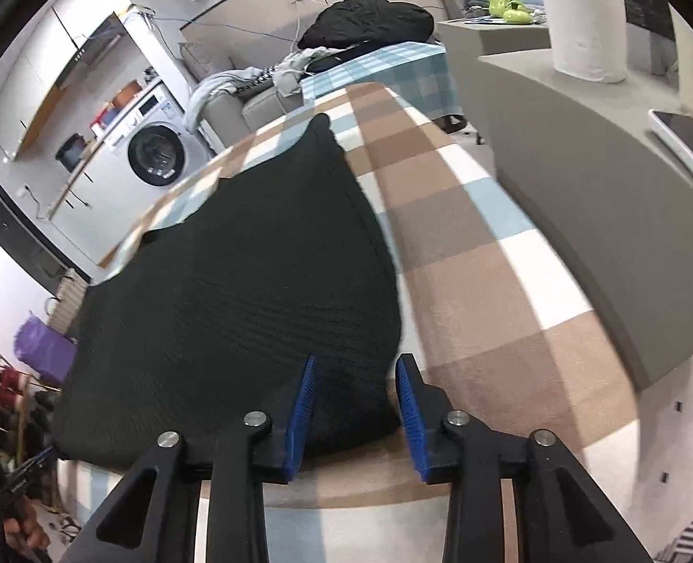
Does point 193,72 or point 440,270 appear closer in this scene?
point 440,270

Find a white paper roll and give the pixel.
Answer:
(584, 23)

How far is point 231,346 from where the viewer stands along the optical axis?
19.7 cm

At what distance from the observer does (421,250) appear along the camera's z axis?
7.71 inches

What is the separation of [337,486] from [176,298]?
0.746 ft

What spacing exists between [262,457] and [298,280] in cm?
14.6

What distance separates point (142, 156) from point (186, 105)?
516 mm

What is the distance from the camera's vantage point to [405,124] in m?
0.319

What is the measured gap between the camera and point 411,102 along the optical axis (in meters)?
0.966

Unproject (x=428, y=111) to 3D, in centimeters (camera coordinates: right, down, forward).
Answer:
(32.3, -67.9, 99.7)

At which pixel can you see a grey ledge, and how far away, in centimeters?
(595, 210), 18.3 centimeters

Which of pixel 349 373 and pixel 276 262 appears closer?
pixel 349 373

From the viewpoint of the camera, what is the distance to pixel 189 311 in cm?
23.6

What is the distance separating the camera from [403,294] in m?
0.181

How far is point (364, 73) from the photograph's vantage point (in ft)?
3.020

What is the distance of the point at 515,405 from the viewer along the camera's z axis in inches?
4.60

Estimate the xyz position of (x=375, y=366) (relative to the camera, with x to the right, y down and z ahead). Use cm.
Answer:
(1.6, 4.5, 15.2)

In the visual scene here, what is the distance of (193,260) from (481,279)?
270 millimetres

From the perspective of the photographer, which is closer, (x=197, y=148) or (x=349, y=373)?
(x=349, y=373)
